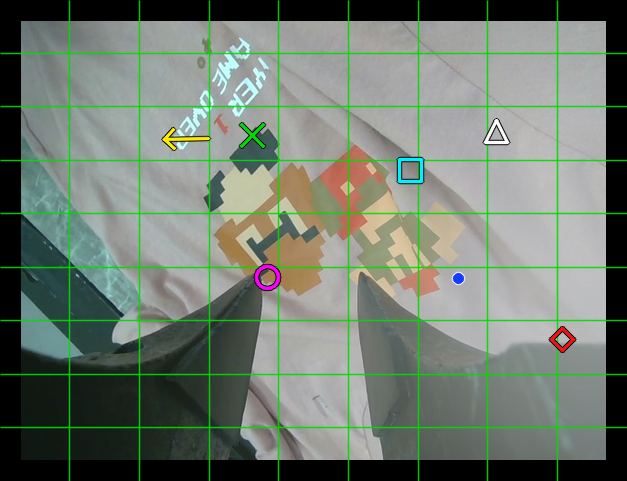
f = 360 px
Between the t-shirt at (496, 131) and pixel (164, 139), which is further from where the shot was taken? Pixel (164, 139)
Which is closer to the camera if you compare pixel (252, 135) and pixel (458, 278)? Pixel (458, 278)
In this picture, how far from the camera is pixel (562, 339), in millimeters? 197 millimetres
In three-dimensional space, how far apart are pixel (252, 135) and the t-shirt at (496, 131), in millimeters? 153 millimetres
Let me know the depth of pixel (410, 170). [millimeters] 206 millimetres
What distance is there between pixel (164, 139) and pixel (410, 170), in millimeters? 199 millimetres
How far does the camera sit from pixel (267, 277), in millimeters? 280 millimetres
